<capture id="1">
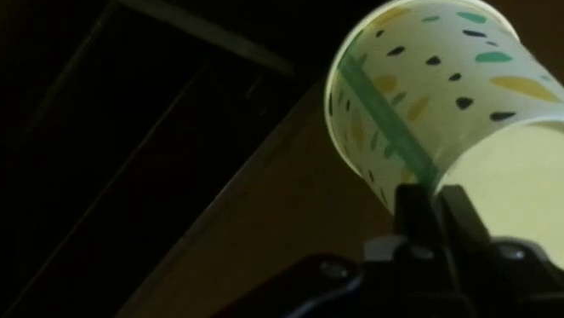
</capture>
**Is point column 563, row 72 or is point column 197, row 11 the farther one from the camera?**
Point column 563, row 72.

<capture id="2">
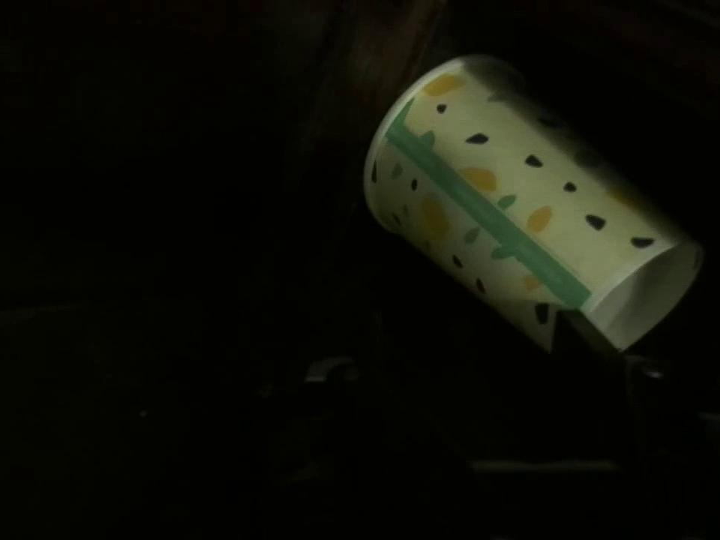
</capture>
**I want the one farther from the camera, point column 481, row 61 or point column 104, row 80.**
Point column 481, row 61.

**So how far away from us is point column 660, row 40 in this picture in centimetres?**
14 cm.

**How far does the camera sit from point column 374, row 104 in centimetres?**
21 cm.

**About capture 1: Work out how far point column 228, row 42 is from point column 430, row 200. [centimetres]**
17 cm.

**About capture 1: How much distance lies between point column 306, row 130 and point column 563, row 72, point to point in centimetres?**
17 cm.

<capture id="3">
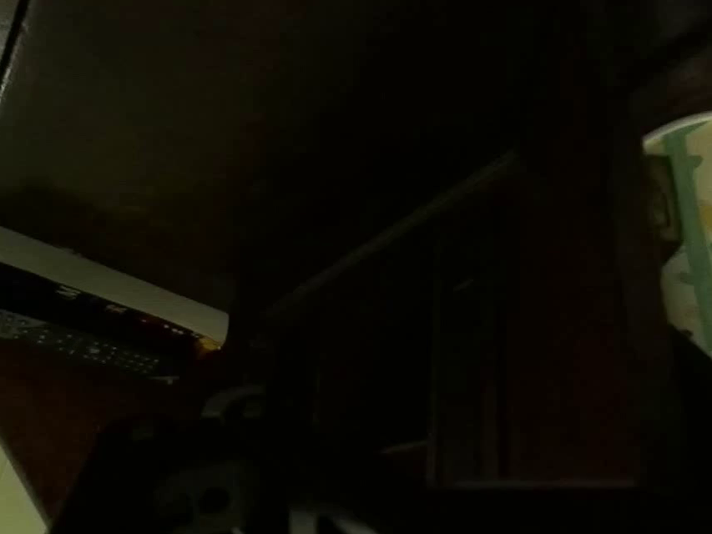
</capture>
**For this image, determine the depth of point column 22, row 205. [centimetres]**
41 cm.

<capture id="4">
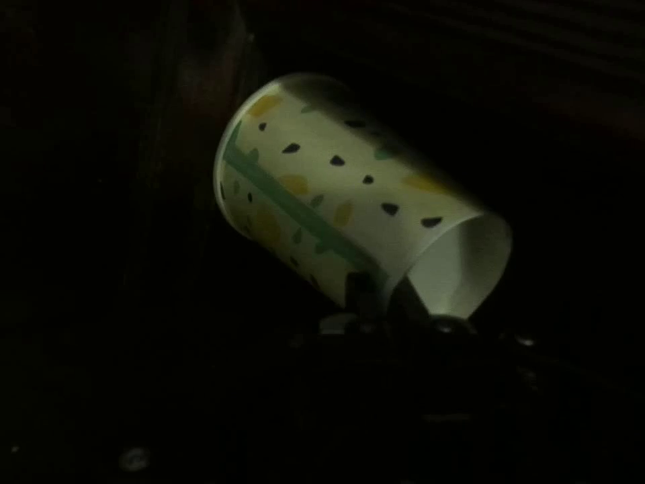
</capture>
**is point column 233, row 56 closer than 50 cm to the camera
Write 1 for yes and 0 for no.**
1

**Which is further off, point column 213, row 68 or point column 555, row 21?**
Point column 213, row 68.

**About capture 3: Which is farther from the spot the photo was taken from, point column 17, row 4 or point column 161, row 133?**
Point column 161, row 133.

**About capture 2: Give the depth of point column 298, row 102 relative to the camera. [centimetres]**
20 cm.

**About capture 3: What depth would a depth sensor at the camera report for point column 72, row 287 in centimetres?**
45 cm.

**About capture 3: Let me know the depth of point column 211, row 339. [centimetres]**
51 cm.

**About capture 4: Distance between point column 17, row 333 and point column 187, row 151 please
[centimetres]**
11 cm.

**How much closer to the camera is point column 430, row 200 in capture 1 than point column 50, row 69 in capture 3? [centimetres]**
15 cm.

